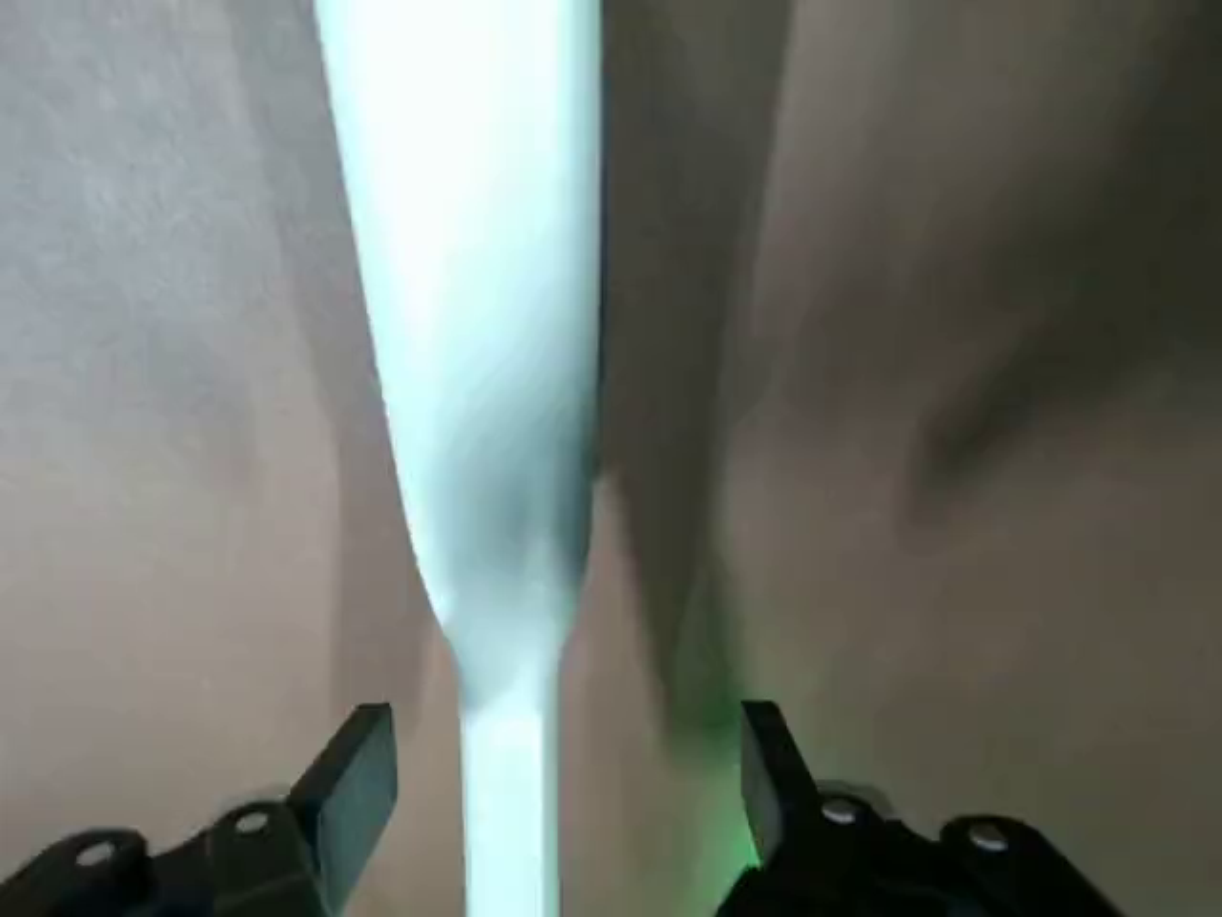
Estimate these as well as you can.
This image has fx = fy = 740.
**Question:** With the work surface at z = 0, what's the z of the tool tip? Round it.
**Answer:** 0.07 m

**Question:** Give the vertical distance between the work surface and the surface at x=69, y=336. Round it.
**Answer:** 0.00 m

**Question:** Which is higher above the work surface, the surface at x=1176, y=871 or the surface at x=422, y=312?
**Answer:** the surface at x=422, y=312

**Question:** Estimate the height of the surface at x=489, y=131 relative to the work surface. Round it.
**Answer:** 0.05 m

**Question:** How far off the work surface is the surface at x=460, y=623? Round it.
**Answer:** 0.06 m

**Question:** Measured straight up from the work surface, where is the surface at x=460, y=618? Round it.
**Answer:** 0.06 m

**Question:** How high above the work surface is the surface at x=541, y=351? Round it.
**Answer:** 0.05 m

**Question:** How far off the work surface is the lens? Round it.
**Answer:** 0.17 m

